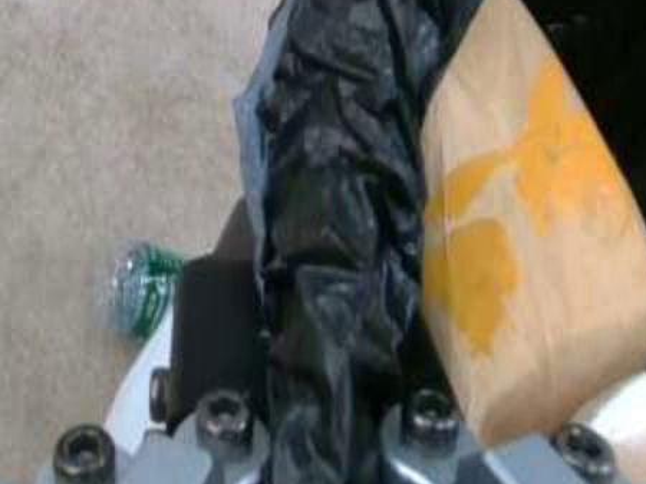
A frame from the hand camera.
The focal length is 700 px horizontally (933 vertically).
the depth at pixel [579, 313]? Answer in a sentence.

In this image, the depth of pixel [579, 313] is roughly 14.5 centimetres.

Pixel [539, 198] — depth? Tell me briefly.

The scene depth at pixel [539, 198] is 14.5 centimetres.

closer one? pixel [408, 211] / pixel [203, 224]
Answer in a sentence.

When pixel [408, 211] and pixel [203, 224] are compared by distance to the camera, the closer is pixel [408, 211].

